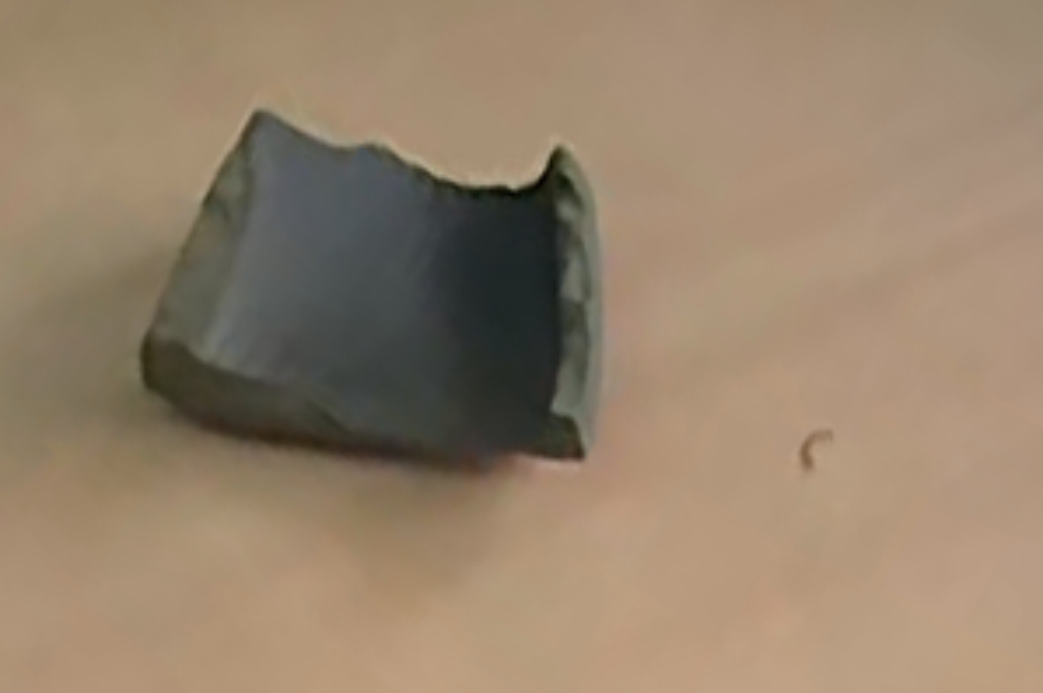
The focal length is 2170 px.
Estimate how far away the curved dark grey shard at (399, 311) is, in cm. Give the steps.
Edge pixels: (140, 348), (601, 348)
Actual size ≈ 9.8 cm
Size in pixels = 601 - 140 = 461 px
Depth = focal length · actual size / size in pixels = 2170 · 9.8 / 461 = 46.1 cm
